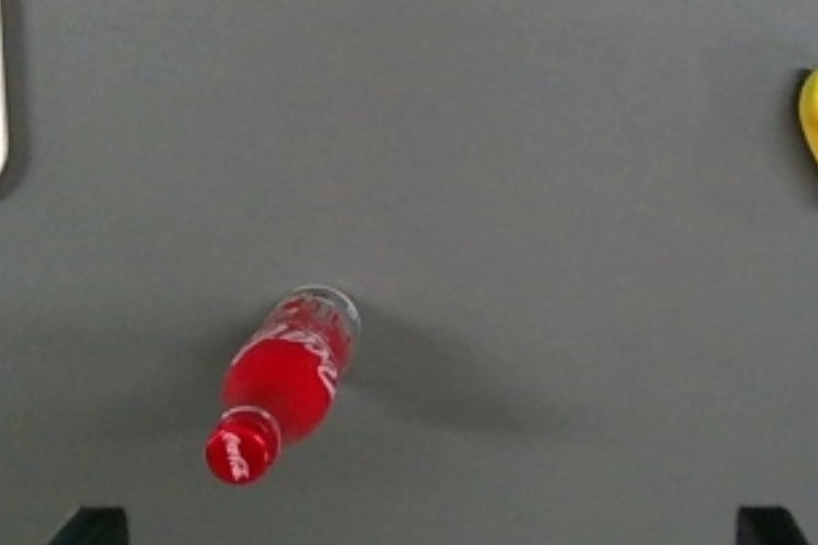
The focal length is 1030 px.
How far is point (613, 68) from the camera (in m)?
0.59
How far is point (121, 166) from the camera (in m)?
0.60
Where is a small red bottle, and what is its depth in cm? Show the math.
Location: (279, 386)
Edges: (232, 361), (328, 409)
Apparent span = sqrt((328 - 232)**2 + (409 - 361)**2) = 107 px
True span ~ 5.1 cm
Distance from the camera = focal length * true span / apparent span = 1030 * 5.1 / 107 = 49.1 cm
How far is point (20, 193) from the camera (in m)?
0.60
